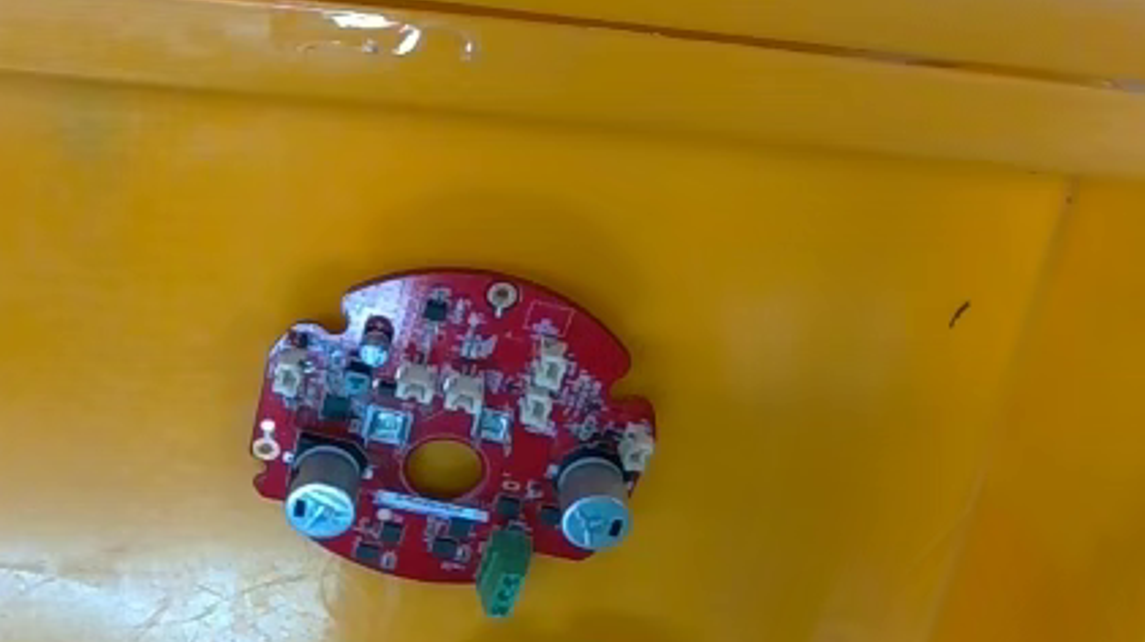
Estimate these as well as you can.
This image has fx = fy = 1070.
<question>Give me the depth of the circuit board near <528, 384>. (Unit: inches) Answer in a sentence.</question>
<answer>The camera is separated from the circuit board near <528, 384> by 9.6 inches.</answer>
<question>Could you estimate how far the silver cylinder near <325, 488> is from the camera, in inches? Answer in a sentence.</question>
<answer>The silver cylinder near <325, 488> is at a depth of 9.5 inches.</answer>
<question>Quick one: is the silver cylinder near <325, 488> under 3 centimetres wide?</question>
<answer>yes</answer>
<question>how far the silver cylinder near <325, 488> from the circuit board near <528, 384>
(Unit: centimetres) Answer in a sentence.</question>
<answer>As the crow flies, the silver cylinder near <325, 488> to the circuit board near <528, 384> is 5.1 centimetres.</answer>
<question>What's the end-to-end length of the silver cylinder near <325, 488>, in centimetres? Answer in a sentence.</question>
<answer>The true length of the silver cylinder near <325, 488>, not its pixel size, is 2.1 centimetres.</answer>
